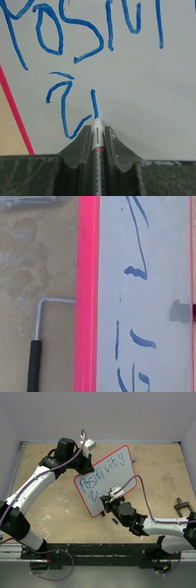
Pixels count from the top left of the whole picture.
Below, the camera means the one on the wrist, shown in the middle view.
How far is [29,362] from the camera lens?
0.37m

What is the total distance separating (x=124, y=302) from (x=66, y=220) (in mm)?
264

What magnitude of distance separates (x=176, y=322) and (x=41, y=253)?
16.7 centimetres

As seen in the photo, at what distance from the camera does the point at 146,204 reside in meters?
0.22

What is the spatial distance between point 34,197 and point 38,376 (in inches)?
6.51

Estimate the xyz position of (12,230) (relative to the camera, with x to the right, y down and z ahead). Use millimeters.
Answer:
(-81, -58, 403)

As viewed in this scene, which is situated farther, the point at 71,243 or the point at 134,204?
the point at 71,243

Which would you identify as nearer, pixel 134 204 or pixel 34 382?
pixel 134 204

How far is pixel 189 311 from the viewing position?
0.36 meters

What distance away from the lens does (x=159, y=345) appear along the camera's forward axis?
0.23 m

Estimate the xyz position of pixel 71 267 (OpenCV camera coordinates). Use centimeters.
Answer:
(-2.5, -2.4, 40.4)

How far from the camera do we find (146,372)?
0.20 m

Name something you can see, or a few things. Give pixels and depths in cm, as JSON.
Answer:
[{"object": "Allen key", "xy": [34, 366], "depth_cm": 36.9}]

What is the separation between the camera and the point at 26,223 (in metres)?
0.41

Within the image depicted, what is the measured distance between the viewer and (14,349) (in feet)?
1.23

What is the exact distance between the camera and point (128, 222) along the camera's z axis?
0.596 feet

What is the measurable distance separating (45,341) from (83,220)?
0.26 metres

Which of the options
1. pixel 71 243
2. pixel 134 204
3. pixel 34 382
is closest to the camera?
pixel 134 204
